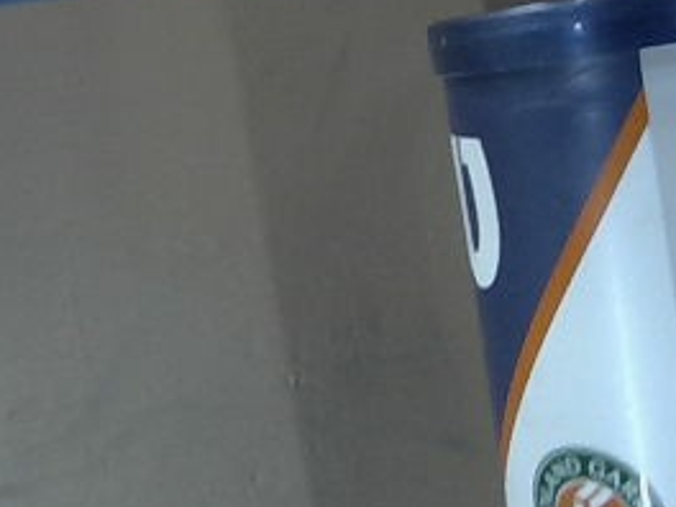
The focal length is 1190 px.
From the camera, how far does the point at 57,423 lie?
29.2 cm

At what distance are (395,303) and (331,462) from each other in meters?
0.042

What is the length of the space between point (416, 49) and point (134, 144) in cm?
7.0

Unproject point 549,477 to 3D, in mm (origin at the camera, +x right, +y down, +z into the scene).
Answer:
(41, 43, 230)

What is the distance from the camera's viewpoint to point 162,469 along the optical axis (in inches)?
11.54

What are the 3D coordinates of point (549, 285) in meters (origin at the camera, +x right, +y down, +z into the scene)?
(0.039, 0.006, 0.221)

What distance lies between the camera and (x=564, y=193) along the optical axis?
21.5 cm

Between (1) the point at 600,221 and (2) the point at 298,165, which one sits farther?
(2) the point at 298,165

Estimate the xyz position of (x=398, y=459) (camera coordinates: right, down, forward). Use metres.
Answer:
(0.015, 0.050, 0.292)

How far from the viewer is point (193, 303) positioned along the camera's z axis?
11.27 inches

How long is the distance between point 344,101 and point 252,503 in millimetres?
100

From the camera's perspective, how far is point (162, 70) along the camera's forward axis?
277 millimetres

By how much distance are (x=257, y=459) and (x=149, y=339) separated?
39 mm

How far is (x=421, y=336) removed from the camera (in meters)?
0.287

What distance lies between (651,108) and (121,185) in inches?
5.10

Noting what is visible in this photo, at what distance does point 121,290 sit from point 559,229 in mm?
115

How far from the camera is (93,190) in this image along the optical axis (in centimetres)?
28.2

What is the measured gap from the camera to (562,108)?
212 millimetres

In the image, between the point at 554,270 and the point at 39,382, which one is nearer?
the point at 554,270

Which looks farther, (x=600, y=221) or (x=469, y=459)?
(x=469, y=459)

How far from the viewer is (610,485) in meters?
0.221
